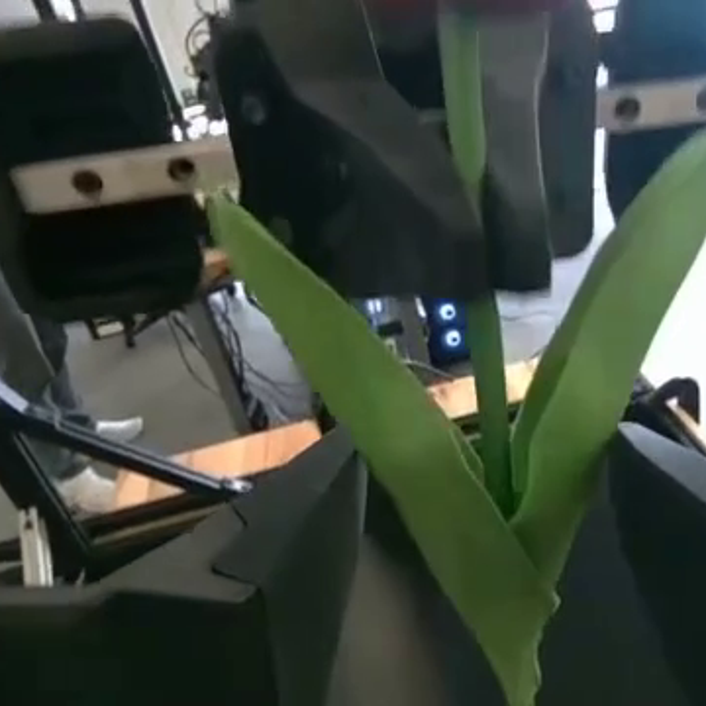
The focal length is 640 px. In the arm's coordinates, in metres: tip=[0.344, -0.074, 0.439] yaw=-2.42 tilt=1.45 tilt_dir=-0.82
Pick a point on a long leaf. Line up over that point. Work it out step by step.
Long leaf: pixel (591, 363)
Going straight down, the gripper lands at: (505, 470)
Error right in the image ≈ 0.017 m
Error up in the image ≈ 0.005 m
Image right, in the arm's axes = (cos(yaw), sin(yaw)) = (cos(-2.42), sin(-2.42)) = (-0.751, -0.661)
Image up, in the arm's axes = (-sin(yaw), cos(yaw)) = (0.661, -0.751)
Move = error right * image right + error up * image up = 0.017 * (-0.751, -0.661) + 0.005 * (0.661, -0.751) = (-0.009, -0.015) m
Goal = tip + move = (0.344, -0.074) + (-0.009, -0.015) = (0.335, -0.089) m
Distance to move = sqrt((-0.009)^2 + (-0.015)^2) = 0.017 m
Lined up before the move (within 0.02 m)? 0.017 < 0.02, so yes
